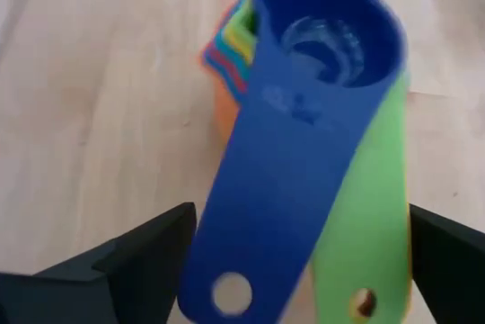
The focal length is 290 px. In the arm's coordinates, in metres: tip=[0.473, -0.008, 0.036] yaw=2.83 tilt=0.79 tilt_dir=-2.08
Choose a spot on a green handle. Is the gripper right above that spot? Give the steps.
Green handle: at (370, 224)
Where the gripper would land: (292, 213)
Offset right in the picture ≈ 0.015 m
Offset up in the picture ≈ -0.009 m
Picture right, in the arm's axes = (cos(yaw), sin(yaw)) = (cos(2.83), sin(2.83)) = (-0.952, 0.307)
Picture up, in the arm's axes = (-sin(yaw), cos(yaw)) = (-0.307, -0.952)
Move = offset right × picture right + offset up × picture up = 0.015 × (-0.952, 0.307) + (-0.009) × (-0.307, -0.952) = (-0.012, 0.013) m
Target = tip + move = (0.473, -0.008) + (-0.012, 0.013) = (0.461, 0.005) m
Length of the move = √((-0.012)² + 0.013²) = 0.018 m
Lined up (within 0.02 m)? 0.018 < 0.02, so yes
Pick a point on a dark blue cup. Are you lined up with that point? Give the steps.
Dark blue cup: at (336, 54)
Where the gripper would land: (292, 213)
Offset right in the picture ≈ 0.006 m
Offset up in the picture ≈ 0.045 m
Picture right, in the arm's axes = (cos(yaw), sin(yaw)) = (cos(2.83), sin(2.83)) = (-0.952, 0.307)
Picture up, in the arm's axes = (-sin(yaw), cos(yaw)) = (-0.307, -0.952)
Move = offset right × picture right + offset up × picture up = 0.006 × (-0.952, 0.307) + 0.045 × (-0.307, -0.952) = (-0.020, -0.041) m
Target = tip + move = (0.473, -0.008) + (-0.020, -0.041) = (0.453, -0.049) m
Length of the move = √((-0.020)² + (-0.041)²) = 0.046 m
Lined up (within 0.02 m)? 0.046 ≥ 0.02, so no
